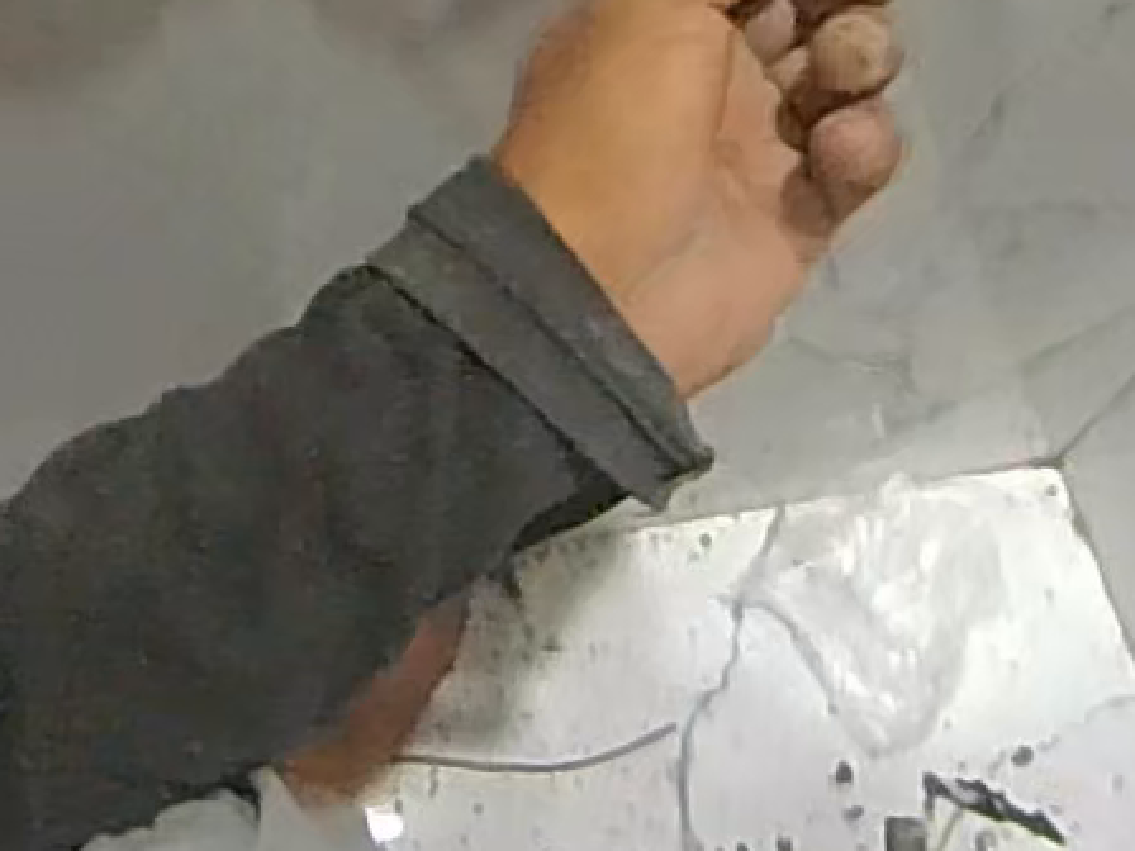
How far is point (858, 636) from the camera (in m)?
0.71
